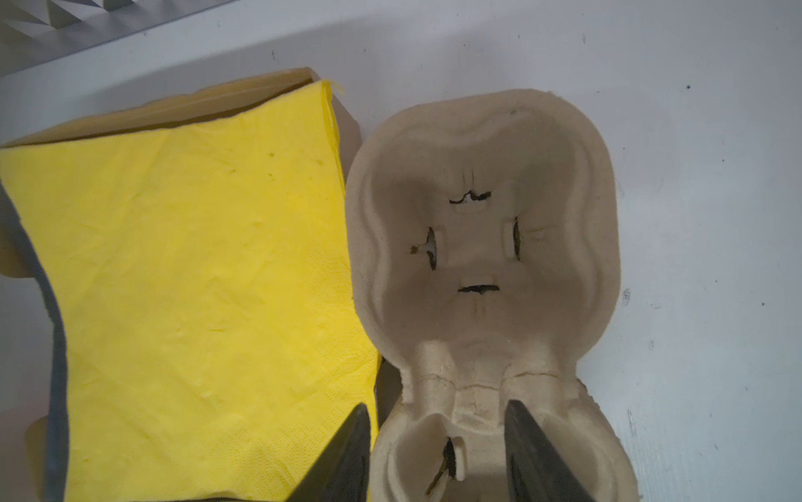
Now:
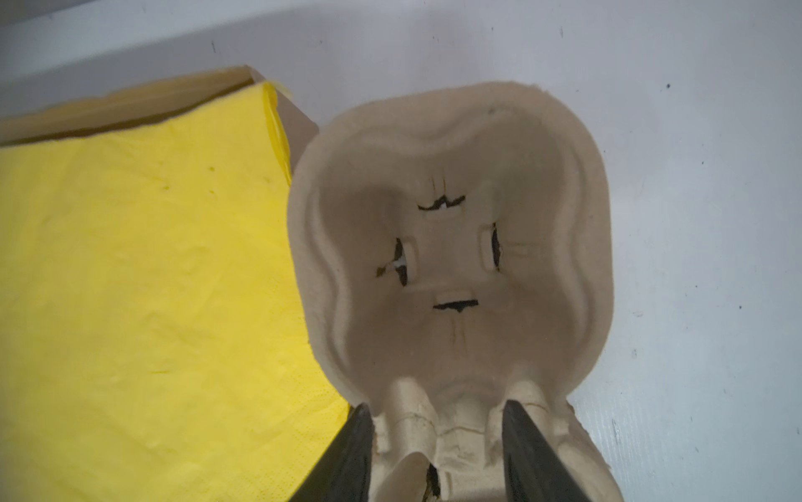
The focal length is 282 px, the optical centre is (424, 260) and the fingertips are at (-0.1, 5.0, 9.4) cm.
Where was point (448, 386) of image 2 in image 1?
[468, 345]
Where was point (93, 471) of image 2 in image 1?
[156, 414]
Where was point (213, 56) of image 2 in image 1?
[274, 63]
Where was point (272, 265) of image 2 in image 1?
[316, 239]
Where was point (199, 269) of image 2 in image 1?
[255, 241]
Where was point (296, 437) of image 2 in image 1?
[328, 396]
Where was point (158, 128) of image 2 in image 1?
[231, 120]
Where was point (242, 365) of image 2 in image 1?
[286, 328]
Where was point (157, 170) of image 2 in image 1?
[227, 156]
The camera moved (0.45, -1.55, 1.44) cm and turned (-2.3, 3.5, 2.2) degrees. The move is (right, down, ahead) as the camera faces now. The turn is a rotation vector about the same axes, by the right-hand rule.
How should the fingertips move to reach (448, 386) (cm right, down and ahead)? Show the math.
Match in image 1: (468, 345)
Lens distortion: small
Without the rotation = (468, 345) rotated by (2.3, -3.5, -2.2) degrees = (453, 331)
Shift in y = 331 - 386 = -55 px
Pixels from centre = 331 - 260 = 71 px
Depth = (focal length * move down - pixels from centre * move ahead) / shift = (282 * (-1.55) - 71 * 1.44) / (-55) = (-437.1 - 102.24) / (-55) = -539.34 / (-55) = 9.8 cm
Right of the camera ~ 0.8 cm
Down from the camera ~ 4.1 cm
Offset = (right, down, depth) - fingertips = (0.8, 4.1, 9.8) - (-0.1, 5.0, 9.4) = (0.9, -0.9, 0.4) cm
Would the fingertips close on that exact spot? maybe
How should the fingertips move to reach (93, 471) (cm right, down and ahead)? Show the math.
Match in image 1: (156, 414)
Lens distortion: small, but non-square pixels can throw off triangulation
Depth by eye ~ 14.0 cm
Right of the camera ~ -16.6 cm
Down from the camera ~ 9.7 cm
Offset = (right, down, depth) - fingertips = (-16.6, 9.7, 14.0) - (-0.1, 5.0, 9.4) = (-16.5, 4.7, 4.6) cm
Would the fingertips close on that exact spot? no
